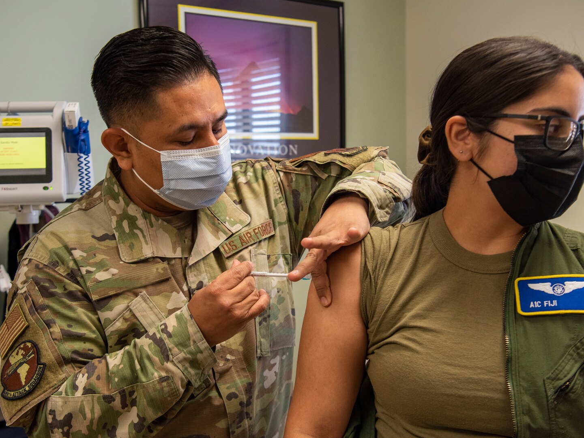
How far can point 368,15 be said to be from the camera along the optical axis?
313 centimetres

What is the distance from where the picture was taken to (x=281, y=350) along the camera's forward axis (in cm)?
140

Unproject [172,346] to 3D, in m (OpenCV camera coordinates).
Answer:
(-0.23, 0.24, 1.03)

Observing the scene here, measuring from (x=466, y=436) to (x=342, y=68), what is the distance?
2362mm

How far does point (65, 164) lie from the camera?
1.92 m

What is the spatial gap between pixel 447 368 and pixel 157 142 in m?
0.77

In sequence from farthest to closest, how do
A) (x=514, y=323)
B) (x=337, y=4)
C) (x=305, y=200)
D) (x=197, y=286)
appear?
1. (x=337, y=4)
2. (x=305, y=200)
3. (x=197, y=286)
4. (x=514, y=323)

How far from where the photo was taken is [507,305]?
1046 millimetres

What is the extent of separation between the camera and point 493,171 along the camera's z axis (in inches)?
42.6

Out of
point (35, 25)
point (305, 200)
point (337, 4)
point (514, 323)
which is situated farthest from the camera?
point (337, 4)

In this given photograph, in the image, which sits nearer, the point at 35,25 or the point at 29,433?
the point at 29,433

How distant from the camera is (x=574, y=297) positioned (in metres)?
1.02

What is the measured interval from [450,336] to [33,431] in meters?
0.86

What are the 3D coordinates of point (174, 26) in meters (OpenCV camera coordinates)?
(-0.56, -0.90, 2.59)

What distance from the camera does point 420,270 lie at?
1139 mm

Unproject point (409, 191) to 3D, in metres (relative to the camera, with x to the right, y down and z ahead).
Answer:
(0.30, -0.07, 1.42)

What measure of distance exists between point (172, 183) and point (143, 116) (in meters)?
0.16

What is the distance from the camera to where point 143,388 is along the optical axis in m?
1.01

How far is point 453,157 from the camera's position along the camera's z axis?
3.90ft

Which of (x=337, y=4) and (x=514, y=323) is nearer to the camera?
(x=514, y=323)

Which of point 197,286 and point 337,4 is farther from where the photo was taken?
point 337,4

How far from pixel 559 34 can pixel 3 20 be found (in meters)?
2.35

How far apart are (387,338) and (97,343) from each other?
62 centimetres
